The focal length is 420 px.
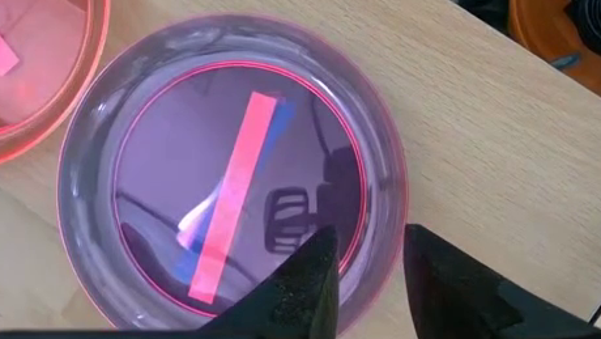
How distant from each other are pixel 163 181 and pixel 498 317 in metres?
0.177

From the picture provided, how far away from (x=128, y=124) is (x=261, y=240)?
83mm

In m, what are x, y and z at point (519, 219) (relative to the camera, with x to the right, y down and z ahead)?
(0.104, 0.024, 0.192)

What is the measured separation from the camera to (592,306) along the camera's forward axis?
0.188 meters

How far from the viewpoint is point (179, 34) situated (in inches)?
7.88

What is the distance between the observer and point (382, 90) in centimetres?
20.1

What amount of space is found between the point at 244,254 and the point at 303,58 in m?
0.095

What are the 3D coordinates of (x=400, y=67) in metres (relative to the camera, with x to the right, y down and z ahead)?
(0.048, -0.049, 0.199)

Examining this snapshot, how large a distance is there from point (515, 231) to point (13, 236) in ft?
1.317

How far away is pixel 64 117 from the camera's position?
0.213 meters

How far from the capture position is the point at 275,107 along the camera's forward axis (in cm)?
20.1

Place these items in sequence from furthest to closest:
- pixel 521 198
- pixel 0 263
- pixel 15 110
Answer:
pixel 0 263 > pixel 15 110 > pixel 521 198

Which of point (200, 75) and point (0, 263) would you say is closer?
point (200, 75)

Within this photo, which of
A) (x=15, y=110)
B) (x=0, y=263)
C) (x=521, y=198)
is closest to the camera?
(x=521, y=198)

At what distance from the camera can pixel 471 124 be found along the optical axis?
19.5 centimetres

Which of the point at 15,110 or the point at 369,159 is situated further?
the point at 15,110

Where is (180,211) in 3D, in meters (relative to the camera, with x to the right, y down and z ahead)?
(-0.057, 0.020, 0.208)

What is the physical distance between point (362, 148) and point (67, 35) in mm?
155

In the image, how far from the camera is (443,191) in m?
0.197

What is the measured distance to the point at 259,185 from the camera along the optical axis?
204 millimetres

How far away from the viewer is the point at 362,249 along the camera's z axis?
0.195 meters

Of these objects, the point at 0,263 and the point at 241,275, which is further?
the point at 0,263

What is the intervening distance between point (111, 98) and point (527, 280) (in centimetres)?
21.3
